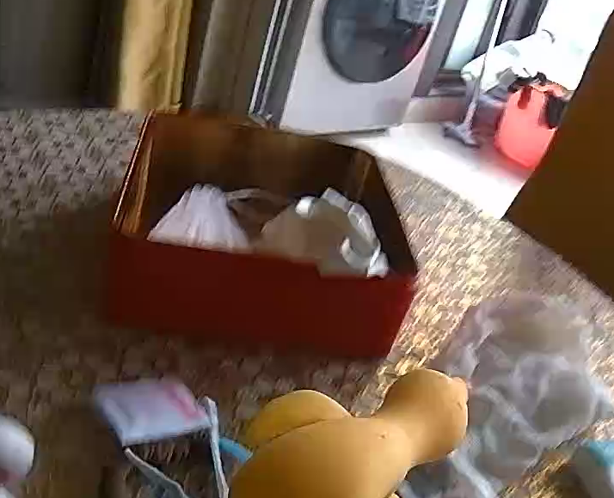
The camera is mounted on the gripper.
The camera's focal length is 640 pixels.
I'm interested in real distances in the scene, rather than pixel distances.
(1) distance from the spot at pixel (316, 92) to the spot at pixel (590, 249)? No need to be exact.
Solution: 1.2 metres
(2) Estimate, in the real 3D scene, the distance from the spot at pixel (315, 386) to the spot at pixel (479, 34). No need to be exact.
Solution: 2.4 metres
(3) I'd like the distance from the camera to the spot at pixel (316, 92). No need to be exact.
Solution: 1.9 metres
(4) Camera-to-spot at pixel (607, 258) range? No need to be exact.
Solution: 0.8 metres
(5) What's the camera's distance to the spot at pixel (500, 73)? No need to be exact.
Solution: 2.4 metres
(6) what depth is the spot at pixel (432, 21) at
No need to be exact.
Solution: 2.0 metres
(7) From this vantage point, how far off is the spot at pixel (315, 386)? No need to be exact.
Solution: 0.4 metres
